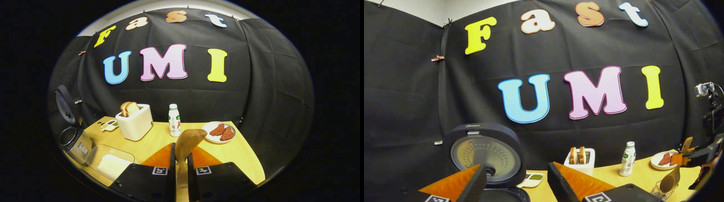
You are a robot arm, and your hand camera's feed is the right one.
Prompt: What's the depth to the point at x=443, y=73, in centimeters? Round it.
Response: Depth: 96 centimeters.

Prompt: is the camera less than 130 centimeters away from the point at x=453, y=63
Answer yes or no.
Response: yes

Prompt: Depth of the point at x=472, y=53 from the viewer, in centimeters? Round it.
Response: Close to 94 centimeters.

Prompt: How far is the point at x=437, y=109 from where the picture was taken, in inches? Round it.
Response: Depth: 36 inches.

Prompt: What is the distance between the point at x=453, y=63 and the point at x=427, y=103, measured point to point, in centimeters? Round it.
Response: Close to 41 centimeters.

